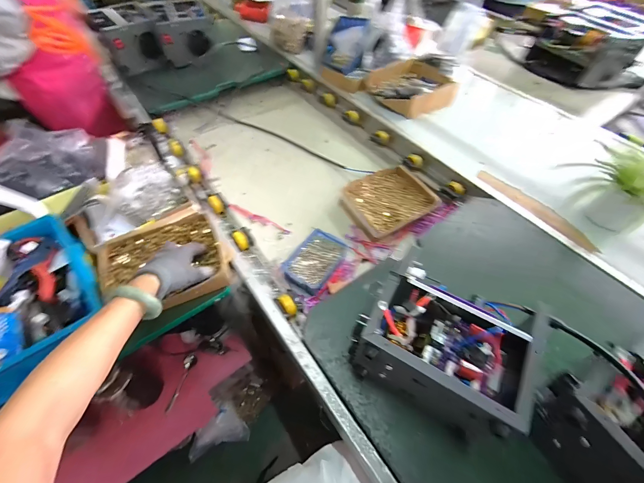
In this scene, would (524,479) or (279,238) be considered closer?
(524,479)

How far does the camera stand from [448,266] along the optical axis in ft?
2.345

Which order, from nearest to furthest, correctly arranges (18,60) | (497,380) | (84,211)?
(497,380)
(84,211)
(18,60)

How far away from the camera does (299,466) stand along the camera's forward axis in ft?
1.773

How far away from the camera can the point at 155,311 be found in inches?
17.24

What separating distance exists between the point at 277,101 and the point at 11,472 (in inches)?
43.25

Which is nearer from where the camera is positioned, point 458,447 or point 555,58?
point 458,447

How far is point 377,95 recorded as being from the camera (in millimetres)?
1001

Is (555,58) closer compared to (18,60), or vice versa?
(18,60)

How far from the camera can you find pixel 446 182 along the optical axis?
2.691 ft

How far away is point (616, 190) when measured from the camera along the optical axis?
0.634m

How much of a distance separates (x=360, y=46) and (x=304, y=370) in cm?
104.3

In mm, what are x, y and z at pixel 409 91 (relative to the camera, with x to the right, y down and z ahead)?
(278, -477, 936)

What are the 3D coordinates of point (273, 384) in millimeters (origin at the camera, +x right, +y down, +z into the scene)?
(-192, 565, 1157)

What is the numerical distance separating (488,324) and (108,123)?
4.076ft

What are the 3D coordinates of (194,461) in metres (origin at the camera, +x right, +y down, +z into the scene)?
(-0.442, 0.763, 1.018)

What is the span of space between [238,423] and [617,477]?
3.488 feet

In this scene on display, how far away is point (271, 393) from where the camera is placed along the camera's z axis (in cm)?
114.9

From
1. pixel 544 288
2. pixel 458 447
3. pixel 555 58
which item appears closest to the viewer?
pixel 458 447

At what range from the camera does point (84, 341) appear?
0.348 m

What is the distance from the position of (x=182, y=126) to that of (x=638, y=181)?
4.099 feet

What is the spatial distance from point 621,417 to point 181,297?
2.184 ft

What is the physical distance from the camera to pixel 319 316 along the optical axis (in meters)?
0.584
